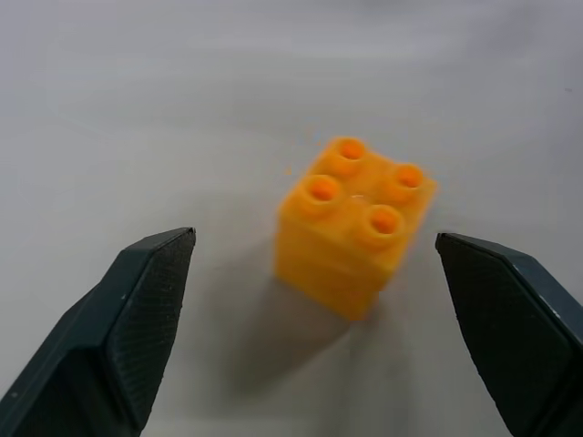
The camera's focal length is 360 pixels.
Estimate depth: pixel (294, 362). Report lengths in m. Estimated at 0.102 m.
Does this frame include the orange-yellow cube? yes
